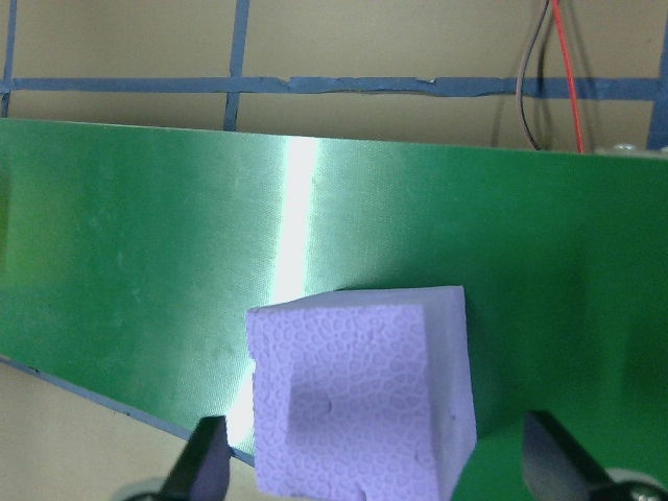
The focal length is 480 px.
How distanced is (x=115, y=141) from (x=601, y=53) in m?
0.243

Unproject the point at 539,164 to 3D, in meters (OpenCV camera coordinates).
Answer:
(0.070, -0.030, 0.168)

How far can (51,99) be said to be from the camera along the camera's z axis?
0.386 meters

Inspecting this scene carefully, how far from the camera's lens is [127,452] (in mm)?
370

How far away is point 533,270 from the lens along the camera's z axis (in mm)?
171

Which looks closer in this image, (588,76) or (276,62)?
(588,76)

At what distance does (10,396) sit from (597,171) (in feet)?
1.620

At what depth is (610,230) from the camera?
6.30 inches

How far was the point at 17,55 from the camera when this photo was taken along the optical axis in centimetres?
40.3

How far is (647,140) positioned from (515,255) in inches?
3.89

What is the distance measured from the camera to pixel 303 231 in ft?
0.687

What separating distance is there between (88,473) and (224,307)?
27.0 cm

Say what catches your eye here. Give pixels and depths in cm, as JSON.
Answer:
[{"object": "purple foam cube", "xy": [360, 396], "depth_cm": 14.0}]

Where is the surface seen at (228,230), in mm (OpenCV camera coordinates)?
(-52, -9, 227)

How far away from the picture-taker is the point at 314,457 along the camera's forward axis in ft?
0.484

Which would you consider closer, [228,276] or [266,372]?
[266,372]

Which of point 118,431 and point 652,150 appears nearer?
point 652,150

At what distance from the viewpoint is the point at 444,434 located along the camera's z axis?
0.450 ft
